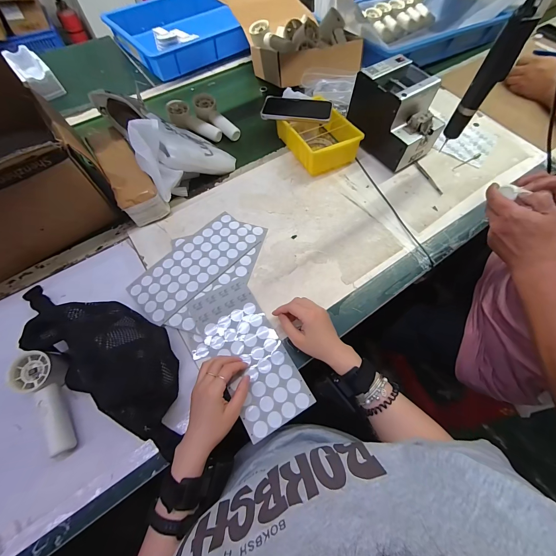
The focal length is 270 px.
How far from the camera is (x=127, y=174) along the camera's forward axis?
51.1 cm

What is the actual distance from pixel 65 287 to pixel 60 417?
0.230 m

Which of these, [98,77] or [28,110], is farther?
[98,77]

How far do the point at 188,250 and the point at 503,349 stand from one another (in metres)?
0.647

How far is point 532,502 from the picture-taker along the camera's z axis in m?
0.175

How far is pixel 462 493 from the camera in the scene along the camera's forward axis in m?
0.198

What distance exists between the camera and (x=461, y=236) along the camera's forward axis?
0.551 metres

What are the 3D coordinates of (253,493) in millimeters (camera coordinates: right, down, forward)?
(-26, 231, 293)

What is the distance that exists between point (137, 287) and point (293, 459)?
0.386 metres

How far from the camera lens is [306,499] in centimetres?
25.3

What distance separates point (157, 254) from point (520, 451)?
135.8cm

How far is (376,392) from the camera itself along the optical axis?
1.282 ft

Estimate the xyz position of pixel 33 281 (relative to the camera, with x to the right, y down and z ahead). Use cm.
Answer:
(-45.6, 0.7, 50.6)

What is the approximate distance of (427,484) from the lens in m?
0.223

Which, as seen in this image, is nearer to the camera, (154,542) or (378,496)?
(378,496)

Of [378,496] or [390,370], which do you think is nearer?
[378,496]

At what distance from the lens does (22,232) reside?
477 millimetres

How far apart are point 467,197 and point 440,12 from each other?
2.824 feet

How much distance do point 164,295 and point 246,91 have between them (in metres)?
0.750

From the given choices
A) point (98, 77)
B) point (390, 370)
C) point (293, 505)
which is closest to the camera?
point (293, 505)

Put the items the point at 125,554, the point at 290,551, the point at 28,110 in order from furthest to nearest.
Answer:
the point at 28,110
the point at 125,554
the point at 290,551

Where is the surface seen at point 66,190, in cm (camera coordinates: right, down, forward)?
(-38.2, -15.9, 48.5)

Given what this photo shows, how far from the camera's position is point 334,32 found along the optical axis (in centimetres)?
71.7
